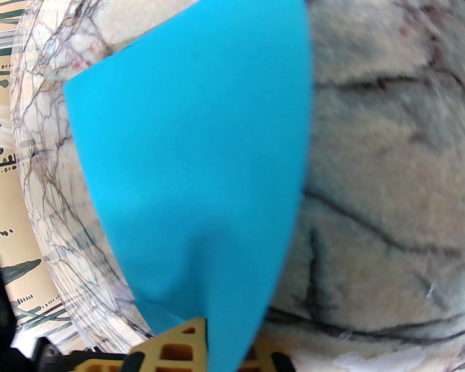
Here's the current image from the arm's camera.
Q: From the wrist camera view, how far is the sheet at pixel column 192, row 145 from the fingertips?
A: ~2.6 inches.
